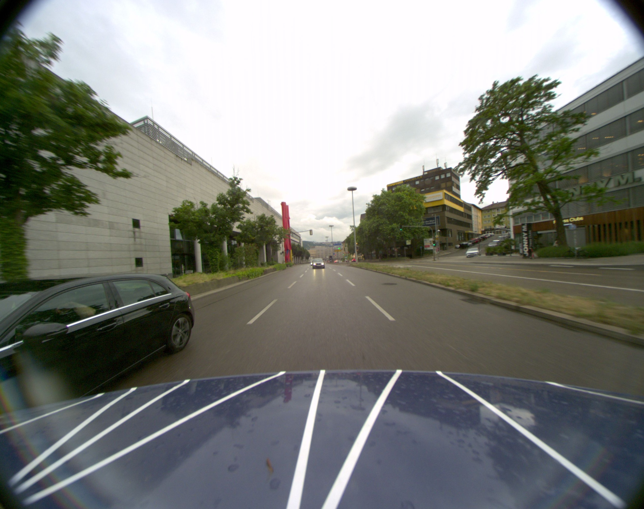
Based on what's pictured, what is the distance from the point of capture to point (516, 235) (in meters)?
33.9

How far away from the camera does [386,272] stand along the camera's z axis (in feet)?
57.2

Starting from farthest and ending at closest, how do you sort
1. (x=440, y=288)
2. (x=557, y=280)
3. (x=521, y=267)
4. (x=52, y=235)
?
(x=521, y=267)
(x=52, y=235)
(x=557, y=280)
(x=440, y=288)

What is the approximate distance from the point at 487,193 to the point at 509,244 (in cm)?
1307

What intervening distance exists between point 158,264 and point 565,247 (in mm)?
37511

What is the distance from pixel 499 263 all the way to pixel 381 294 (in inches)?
760

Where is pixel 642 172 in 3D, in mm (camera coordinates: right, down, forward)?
(28152, -7449, 19928)

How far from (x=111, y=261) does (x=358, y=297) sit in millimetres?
17290

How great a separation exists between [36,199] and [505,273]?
73.2 feet

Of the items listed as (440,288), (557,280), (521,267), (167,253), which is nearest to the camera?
(440,288)

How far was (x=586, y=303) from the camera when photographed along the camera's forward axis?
6.23 m

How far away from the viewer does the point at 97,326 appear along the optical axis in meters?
2.61

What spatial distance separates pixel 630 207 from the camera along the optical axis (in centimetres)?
2095

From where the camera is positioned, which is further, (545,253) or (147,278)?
(545,253)

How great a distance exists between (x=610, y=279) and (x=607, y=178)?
21.6m

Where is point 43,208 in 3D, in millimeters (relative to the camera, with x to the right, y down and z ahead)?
(-9245, -1611, 7470)

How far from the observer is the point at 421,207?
2162 inches

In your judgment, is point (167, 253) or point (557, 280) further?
point (167, 253)

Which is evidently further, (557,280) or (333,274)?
(333,274)

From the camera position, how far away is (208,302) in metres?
8.85

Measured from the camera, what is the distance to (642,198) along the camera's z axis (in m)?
20.2

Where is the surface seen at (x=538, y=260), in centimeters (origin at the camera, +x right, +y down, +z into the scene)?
(1963, 32, 2067)

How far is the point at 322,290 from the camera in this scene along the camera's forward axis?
1069cm
